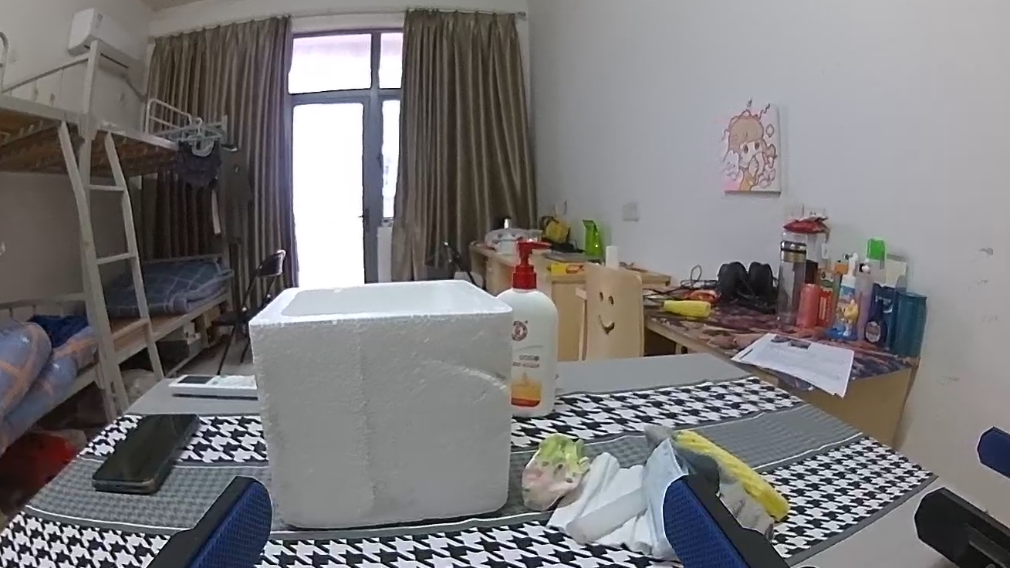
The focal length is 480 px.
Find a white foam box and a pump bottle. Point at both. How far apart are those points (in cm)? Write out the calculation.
White foam box: at (385, 397), depth ≈ 31.3 cm
Pump bottle: at (532, 343), depth ≈ 51.8 cm
Gap in the image plane ≈ 13.1 cm
Depth gap = 51.8 - 31.3 = 20.5 cm
Straight-line distance = √(gap in the image plane² + depth gap²) = √(13.1² + 20.5²) = 24.3 cm
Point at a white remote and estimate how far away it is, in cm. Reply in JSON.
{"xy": [215, 386], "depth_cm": 57.9}
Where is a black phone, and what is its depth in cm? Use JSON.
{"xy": [146, 451], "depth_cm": 40.3}
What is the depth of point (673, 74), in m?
1.687
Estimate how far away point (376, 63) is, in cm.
351.3
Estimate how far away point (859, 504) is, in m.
0.311
